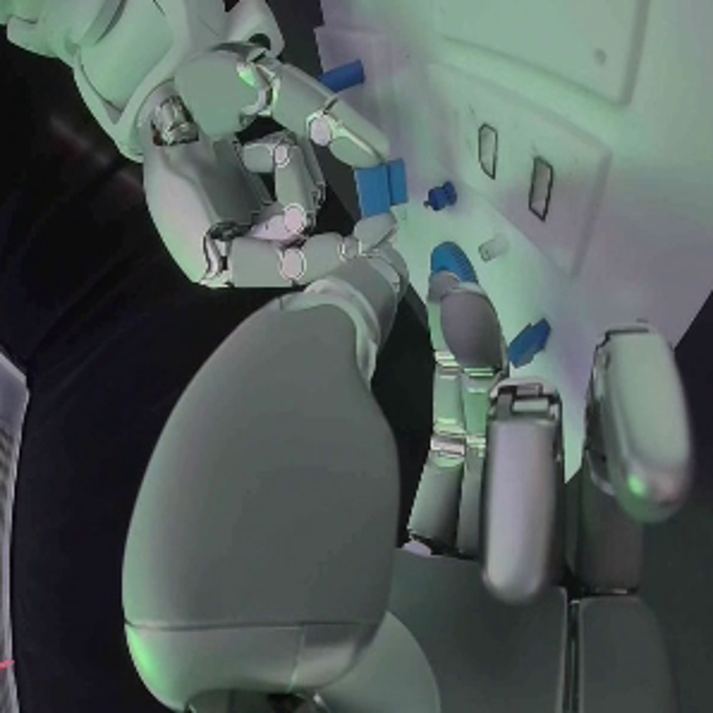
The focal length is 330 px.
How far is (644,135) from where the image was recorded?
71mm

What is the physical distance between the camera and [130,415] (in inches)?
39.84

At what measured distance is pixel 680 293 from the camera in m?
0.078

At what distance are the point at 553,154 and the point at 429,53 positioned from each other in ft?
0.348

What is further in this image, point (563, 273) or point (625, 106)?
point (563, 273)

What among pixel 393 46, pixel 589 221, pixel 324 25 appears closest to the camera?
pixel 589 221

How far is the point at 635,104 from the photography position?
7.0cm

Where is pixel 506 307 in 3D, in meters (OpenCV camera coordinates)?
(0.098, -0.027, 0.200)

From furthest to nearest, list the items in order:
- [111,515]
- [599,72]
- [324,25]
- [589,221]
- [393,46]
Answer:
[111,515] → [324,25] → [393,46] → [589,221] → [599,72]

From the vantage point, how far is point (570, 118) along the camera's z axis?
3.87 inches

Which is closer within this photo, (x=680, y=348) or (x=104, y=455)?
(x=680, y=348)

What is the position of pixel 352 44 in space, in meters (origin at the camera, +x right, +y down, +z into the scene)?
(-0.009, -0.214, 0.233)

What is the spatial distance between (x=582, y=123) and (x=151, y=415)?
1.195 m

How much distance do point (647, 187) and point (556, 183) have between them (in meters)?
0.041

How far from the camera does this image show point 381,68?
21.5 centimetres

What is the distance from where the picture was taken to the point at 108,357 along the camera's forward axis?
47.41 inches

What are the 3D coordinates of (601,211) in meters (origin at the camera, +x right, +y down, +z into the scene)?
(0.096, -0.048, 0.102)

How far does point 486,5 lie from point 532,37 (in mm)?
29

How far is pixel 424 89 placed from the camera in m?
0.186

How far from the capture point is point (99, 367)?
3.939ft

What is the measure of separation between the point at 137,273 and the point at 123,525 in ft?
3.053

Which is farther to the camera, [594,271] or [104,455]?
[104,455]
